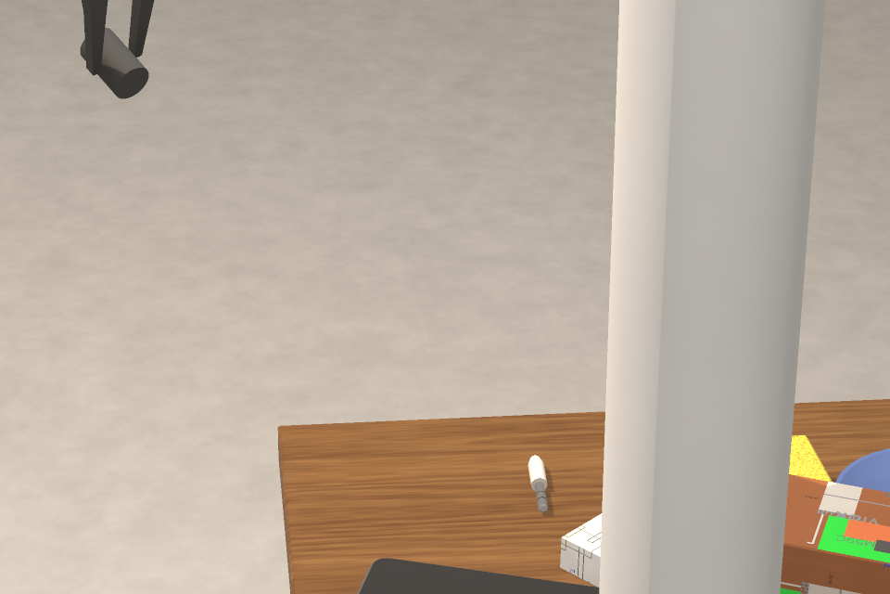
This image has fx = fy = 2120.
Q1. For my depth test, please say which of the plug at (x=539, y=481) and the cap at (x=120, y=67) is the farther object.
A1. Measured from the camera, the farther of the plug at (x=539, y=481) and the cap at (x=120, y=67) is the plug.

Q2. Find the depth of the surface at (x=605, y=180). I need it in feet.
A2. The surface at (x=605, y=180) sits 11.5 ft from the camera.

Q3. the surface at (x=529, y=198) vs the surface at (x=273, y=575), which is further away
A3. Of the surface at (x=529, y=198) and the surface at (x=273, y=575), the camera is farther from the surface at (x=529, y=198).

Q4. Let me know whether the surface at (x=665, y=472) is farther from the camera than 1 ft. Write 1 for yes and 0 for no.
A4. 1

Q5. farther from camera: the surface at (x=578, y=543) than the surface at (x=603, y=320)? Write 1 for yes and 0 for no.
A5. 0

